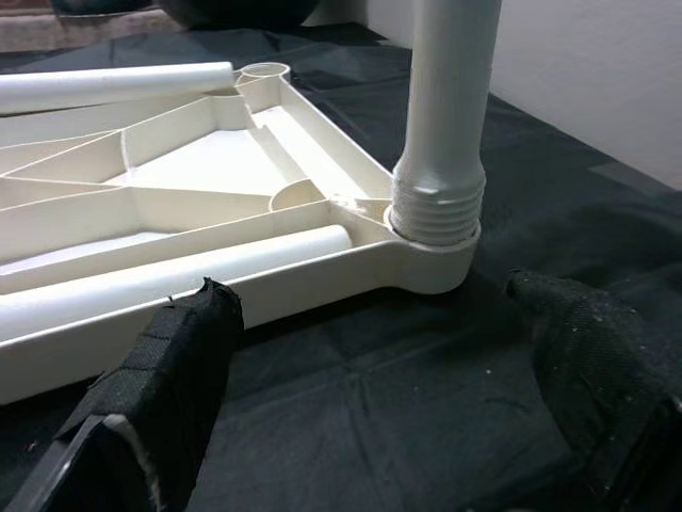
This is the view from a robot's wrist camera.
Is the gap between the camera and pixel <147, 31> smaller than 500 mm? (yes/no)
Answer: no
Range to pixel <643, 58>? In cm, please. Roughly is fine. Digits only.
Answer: 41
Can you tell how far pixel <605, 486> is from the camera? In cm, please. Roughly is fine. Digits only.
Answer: 7
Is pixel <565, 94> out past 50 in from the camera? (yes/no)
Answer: no
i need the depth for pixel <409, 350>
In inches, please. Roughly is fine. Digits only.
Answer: 9
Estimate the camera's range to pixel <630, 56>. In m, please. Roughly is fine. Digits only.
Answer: 0.42
